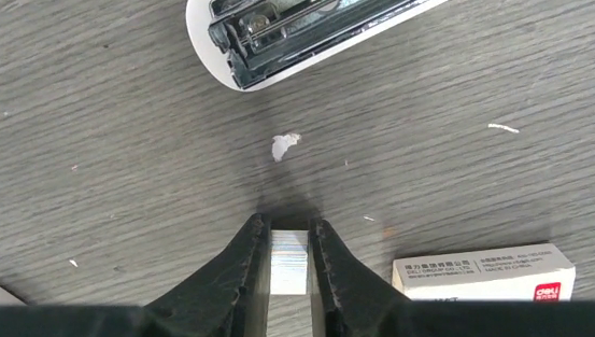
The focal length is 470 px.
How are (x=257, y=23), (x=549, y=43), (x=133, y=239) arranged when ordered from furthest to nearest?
1. (x=133, y=239)
2. (x=549, y=43)
3. (x=257, y=23)

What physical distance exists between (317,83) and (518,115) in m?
0.059

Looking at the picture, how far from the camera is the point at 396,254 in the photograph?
0.515 ft

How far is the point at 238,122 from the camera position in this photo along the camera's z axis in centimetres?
13.4

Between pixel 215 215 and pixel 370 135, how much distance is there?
55 mm

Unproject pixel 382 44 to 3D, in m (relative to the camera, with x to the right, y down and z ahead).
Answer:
(0.023, -0.033, 0.125)

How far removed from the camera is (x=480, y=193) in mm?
147

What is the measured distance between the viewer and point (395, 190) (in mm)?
145

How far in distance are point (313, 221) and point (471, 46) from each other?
0.218 feet

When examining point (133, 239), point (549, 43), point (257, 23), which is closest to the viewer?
point (257, 23)

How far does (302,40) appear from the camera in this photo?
0.102 meters

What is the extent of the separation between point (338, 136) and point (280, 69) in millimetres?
40

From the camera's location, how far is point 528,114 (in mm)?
135

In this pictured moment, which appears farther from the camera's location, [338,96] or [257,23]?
[338,96]

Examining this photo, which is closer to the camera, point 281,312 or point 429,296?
point 429,296

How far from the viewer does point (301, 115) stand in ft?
0.439

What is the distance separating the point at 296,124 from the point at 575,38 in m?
0.080

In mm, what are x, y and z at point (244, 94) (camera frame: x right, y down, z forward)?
(-15, -21, 130)

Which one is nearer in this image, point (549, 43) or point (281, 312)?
point (549, 43)

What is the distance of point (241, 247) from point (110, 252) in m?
0.063

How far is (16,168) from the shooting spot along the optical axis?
0.139 metres

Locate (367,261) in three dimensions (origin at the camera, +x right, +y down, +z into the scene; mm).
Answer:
(24, 31, 158)

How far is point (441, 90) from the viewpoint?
0.131m
